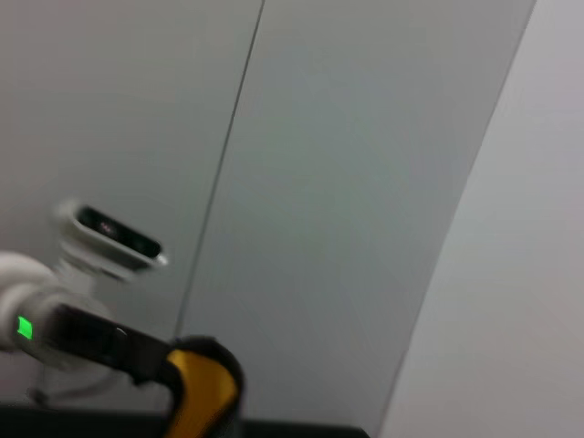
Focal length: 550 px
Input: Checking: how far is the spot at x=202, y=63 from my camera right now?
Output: 70.6 cm
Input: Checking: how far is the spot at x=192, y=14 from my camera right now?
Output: 68.3 cm
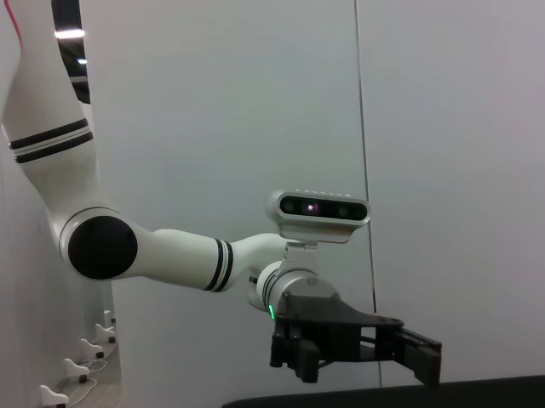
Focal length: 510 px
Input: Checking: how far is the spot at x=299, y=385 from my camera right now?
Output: 85.2 cm
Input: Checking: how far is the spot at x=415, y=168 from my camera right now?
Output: 80.2 cm
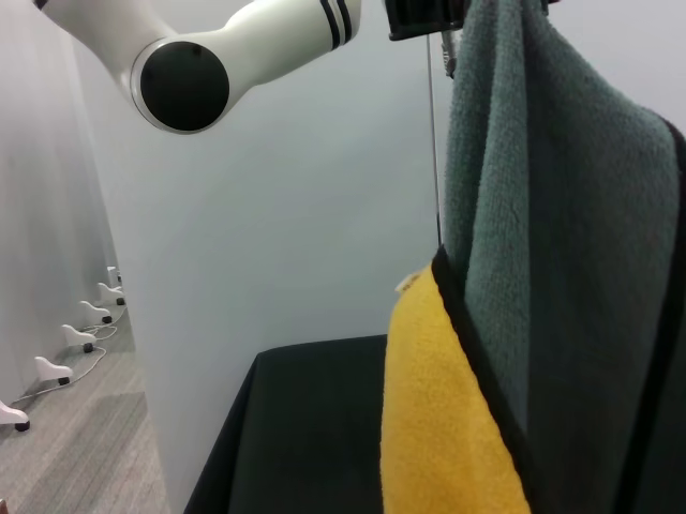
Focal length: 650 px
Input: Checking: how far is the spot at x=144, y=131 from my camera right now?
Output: 79.9 cm
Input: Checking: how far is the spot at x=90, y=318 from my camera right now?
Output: 380.0 cm
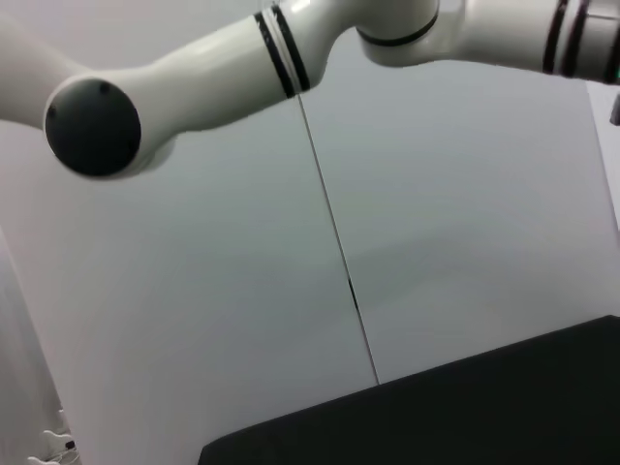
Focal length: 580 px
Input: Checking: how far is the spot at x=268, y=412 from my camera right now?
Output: 82.9 cm
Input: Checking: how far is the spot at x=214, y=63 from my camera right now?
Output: 36.7 cm
